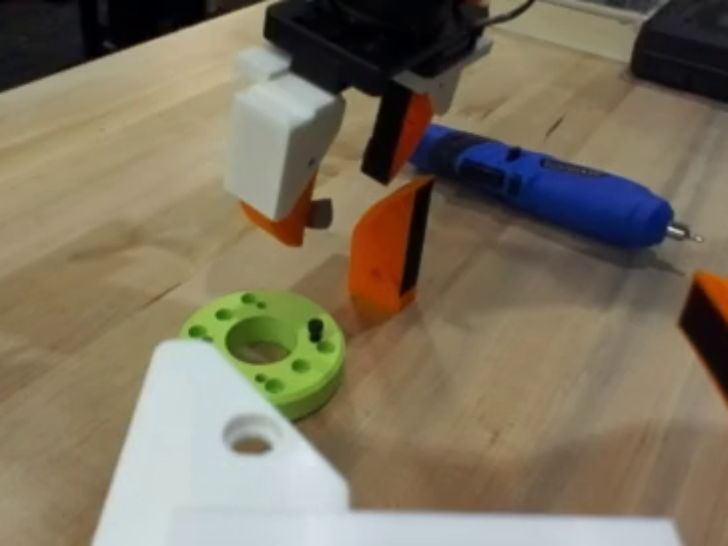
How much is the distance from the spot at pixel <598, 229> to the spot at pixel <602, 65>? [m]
About 0.375 m.
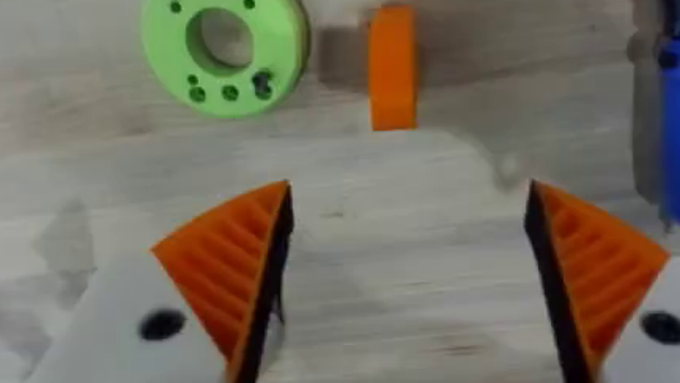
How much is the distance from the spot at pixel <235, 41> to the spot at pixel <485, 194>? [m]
About 0.180 m.
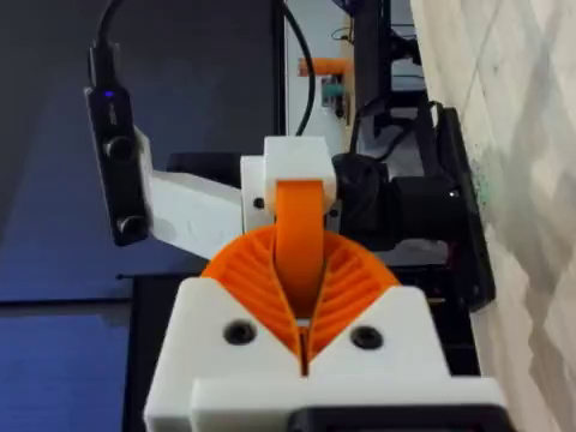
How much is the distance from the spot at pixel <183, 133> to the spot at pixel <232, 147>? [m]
About 0.283 m.
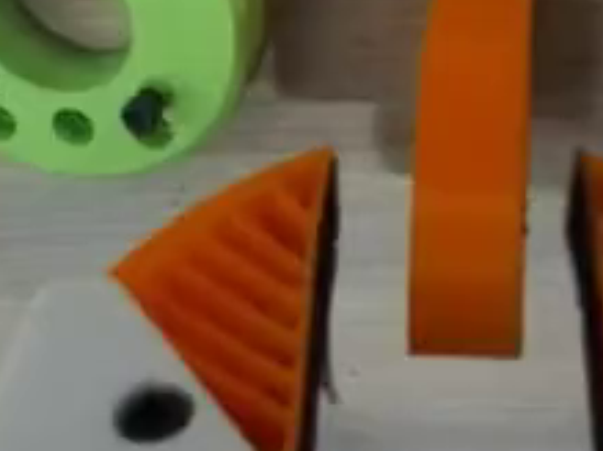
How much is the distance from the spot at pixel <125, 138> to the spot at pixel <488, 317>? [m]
About 0.112 m.
